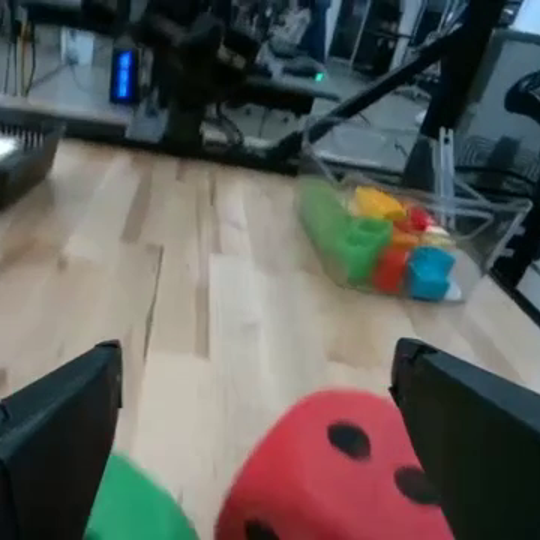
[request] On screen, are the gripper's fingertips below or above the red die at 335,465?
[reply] above
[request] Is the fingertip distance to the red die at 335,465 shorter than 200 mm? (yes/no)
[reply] yes
